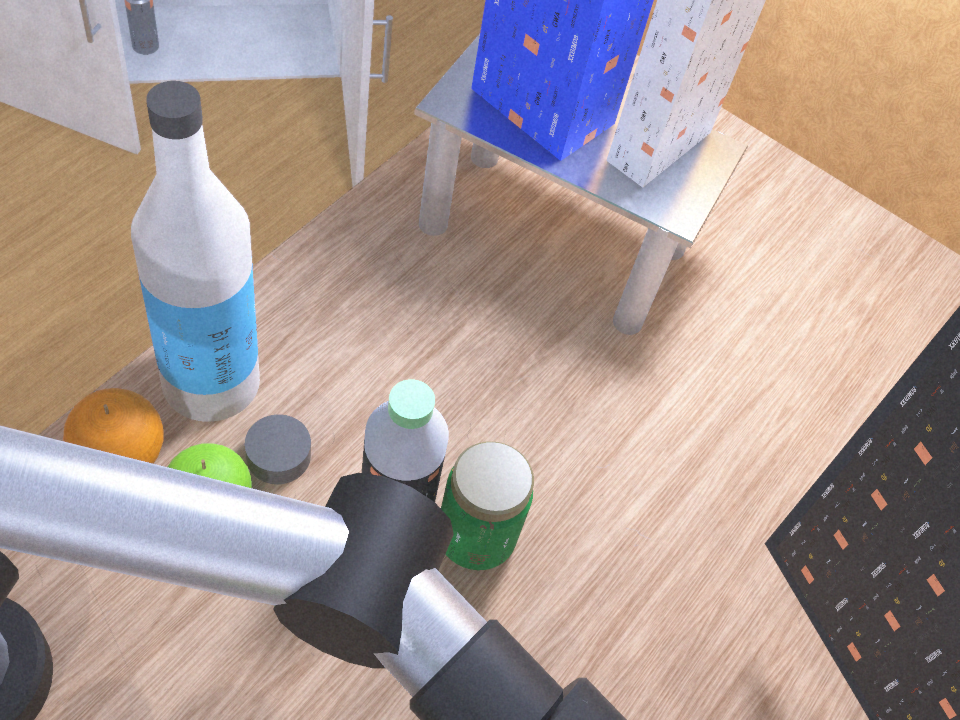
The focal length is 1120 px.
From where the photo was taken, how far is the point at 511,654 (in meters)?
0.618

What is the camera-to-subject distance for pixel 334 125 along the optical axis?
2232 millimetres

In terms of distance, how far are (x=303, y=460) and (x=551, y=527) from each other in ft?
0.639

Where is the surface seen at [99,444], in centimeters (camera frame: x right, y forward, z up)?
(-26.5, 78.0, -5.9)

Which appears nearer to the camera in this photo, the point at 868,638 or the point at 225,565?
the point at 225,565

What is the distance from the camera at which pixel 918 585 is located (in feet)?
2.076

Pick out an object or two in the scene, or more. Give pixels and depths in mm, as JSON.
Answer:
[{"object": "bottle", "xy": [407, 438], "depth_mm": 737}]

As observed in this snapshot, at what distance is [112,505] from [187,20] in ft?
6.490

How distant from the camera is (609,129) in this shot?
90.2 centimetres

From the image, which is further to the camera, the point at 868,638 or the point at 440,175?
the point at 440,175

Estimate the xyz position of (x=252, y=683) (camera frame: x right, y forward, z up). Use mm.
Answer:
(-155, 761, -220)

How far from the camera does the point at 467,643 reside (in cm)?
61.2

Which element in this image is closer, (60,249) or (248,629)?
(248,629)

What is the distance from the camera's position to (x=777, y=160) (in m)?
1.106

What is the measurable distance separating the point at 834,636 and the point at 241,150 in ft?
5.573

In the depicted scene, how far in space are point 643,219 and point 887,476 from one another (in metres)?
0.301

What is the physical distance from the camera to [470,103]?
898mm

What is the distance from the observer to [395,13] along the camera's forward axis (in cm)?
243.8
